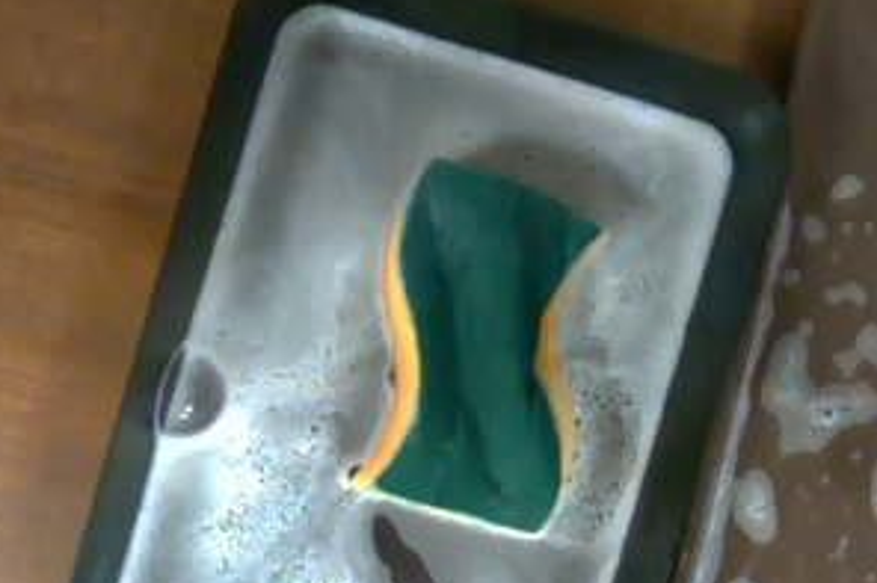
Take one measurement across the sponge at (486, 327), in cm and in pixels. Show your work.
Actual size ≈ 11.1 cm
Edge pixels: (463, 512), (506, 180)
Size in pixels = sqrt((506 - 463)^2 + (512 - 180)^2) = 335 px
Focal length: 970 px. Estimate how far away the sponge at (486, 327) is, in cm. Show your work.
Depth = focal length * actual size / size in pixels = 970 * 11.1 / 335 = 32.1 cm
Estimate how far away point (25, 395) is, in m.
0.342
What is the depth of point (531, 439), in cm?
32.0
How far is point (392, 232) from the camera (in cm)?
34.4
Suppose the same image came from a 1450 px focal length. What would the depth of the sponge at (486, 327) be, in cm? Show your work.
Depth = focal length * actual size / size in pixels = 1450 * 11.1 / 335 = 48.0 cm
